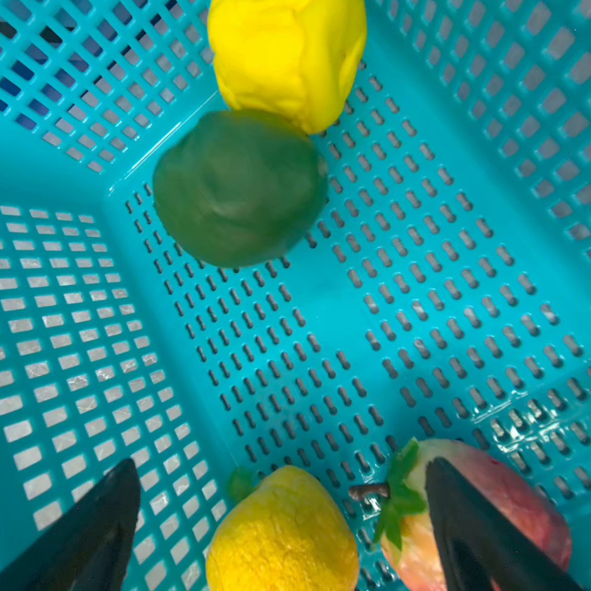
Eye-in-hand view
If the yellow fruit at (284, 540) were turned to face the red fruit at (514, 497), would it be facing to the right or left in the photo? Right
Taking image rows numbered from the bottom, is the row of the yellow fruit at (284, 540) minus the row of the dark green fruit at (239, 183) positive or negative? Negative
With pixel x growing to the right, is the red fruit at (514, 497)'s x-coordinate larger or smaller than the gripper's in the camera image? Larger
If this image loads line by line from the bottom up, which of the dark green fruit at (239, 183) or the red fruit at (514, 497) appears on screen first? The red fruit
